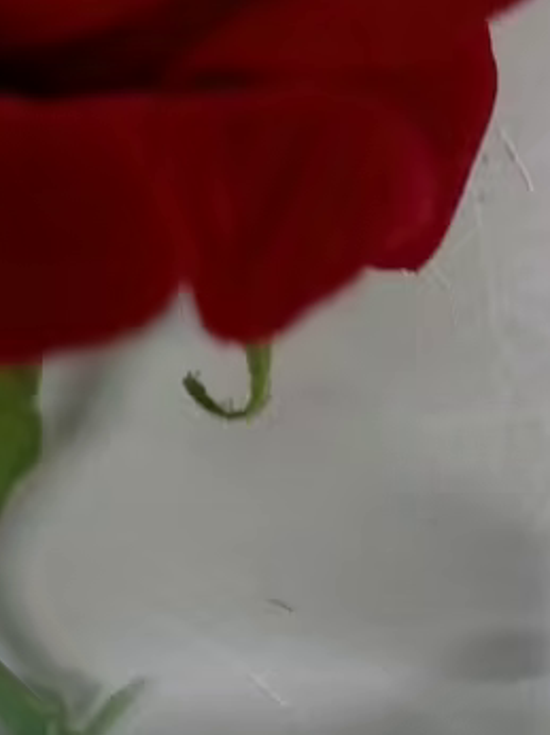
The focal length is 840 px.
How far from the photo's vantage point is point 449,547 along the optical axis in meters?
0.110

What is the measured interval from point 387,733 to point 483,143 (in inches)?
3.06

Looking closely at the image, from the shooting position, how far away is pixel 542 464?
10.8 cm

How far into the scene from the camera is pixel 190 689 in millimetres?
111

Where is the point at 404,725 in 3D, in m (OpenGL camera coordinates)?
(0.017, -0.047, -0.118)

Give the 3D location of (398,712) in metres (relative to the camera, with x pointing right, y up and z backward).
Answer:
(0.016, -0.045, -0.117)

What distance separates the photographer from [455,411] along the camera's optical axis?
0.104m

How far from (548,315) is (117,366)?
5.1cm

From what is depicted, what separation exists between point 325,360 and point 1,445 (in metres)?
0.038

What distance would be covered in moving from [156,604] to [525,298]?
2.28 inches

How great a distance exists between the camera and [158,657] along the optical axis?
10.9 cm

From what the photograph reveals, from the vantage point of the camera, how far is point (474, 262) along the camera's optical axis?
9.7 centimetres

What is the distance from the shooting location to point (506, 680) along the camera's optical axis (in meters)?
0.118

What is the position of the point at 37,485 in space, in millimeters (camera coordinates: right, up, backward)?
(-28, -14, -98)

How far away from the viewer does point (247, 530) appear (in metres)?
0.104

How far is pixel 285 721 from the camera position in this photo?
0.377 feet

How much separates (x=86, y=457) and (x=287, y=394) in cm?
2.5

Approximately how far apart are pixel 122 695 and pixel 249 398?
0.043 meters
